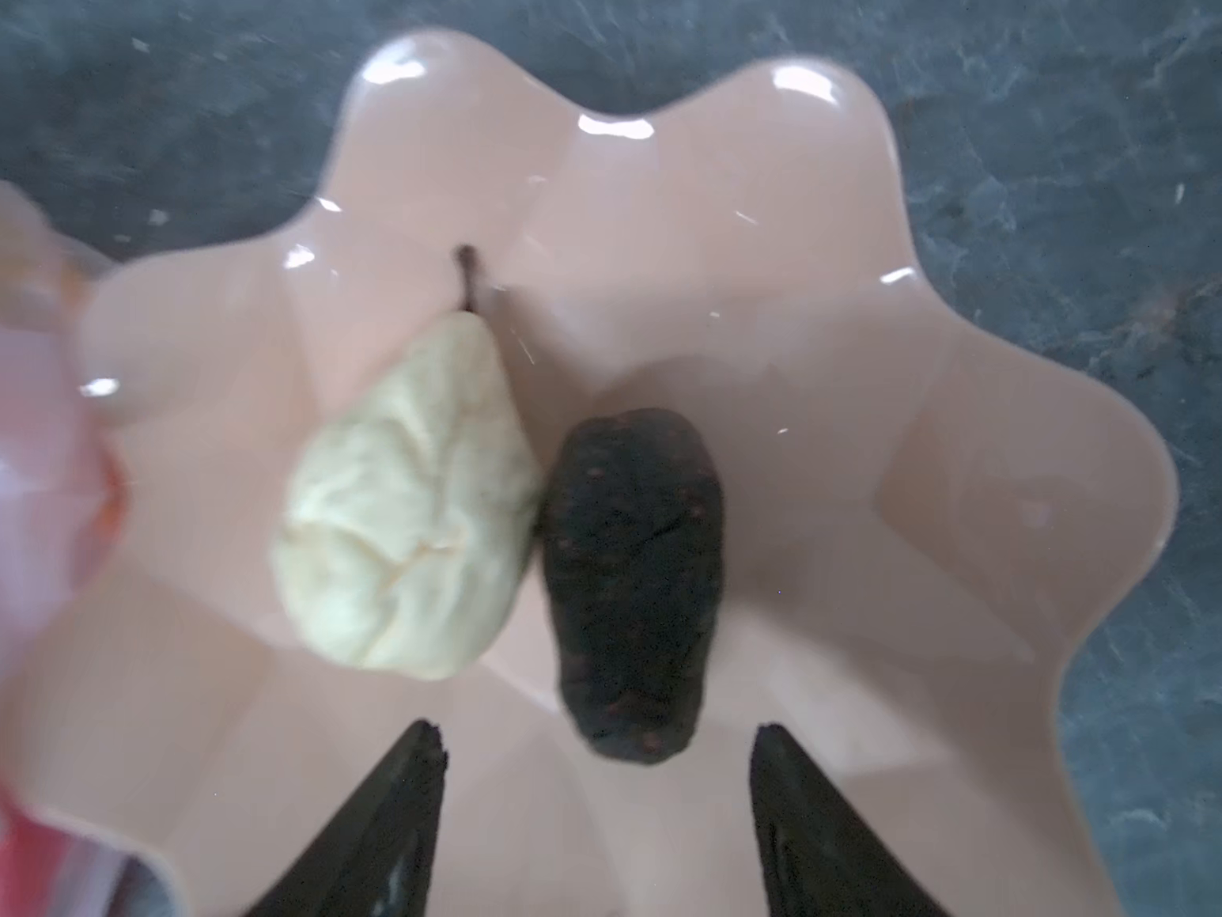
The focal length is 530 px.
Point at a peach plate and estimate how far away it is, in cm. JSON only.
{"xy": [955, 493], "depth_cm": 12.9}
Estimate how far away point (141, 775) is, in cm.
13.4
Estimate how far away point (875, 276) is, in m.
0.131
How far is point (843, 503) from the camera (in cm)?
15.3
